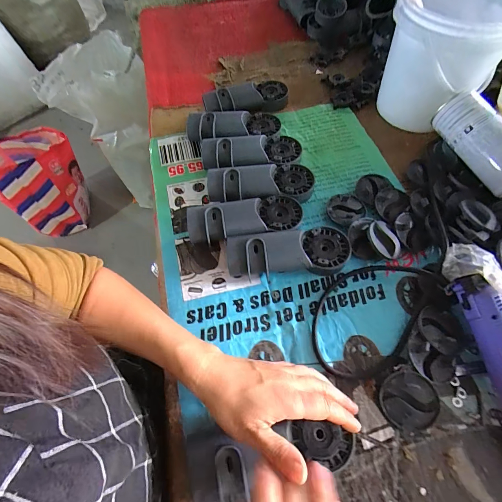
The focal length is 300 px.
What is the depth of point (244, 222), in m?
0.405
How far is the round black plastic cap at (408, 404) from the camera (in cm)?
31.5
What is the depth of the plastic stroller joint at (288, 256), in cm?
39.8
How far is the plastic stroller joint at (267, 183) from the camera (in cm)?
45.9
